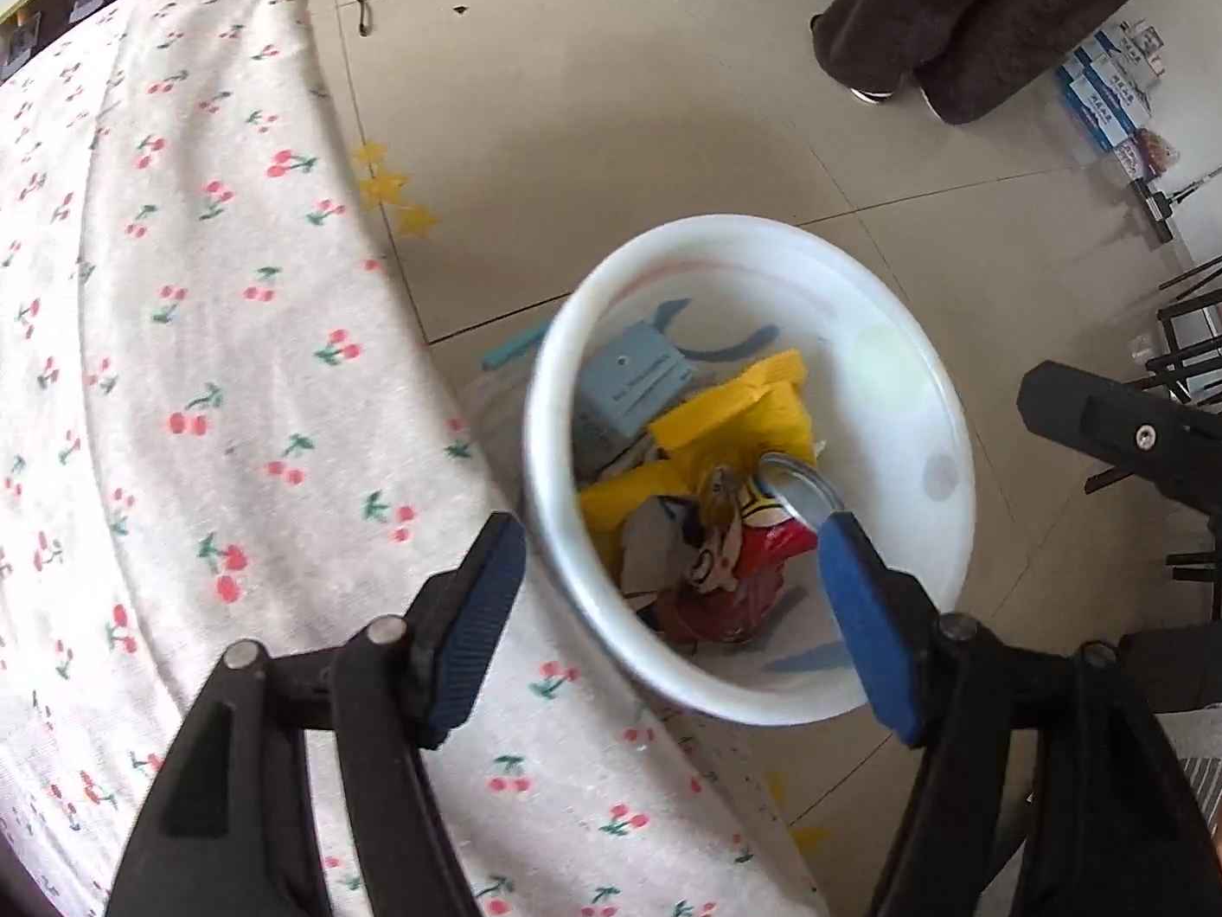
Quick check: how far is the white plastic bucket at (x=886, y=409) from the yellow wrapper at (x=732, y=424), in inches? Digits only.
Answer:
3.3
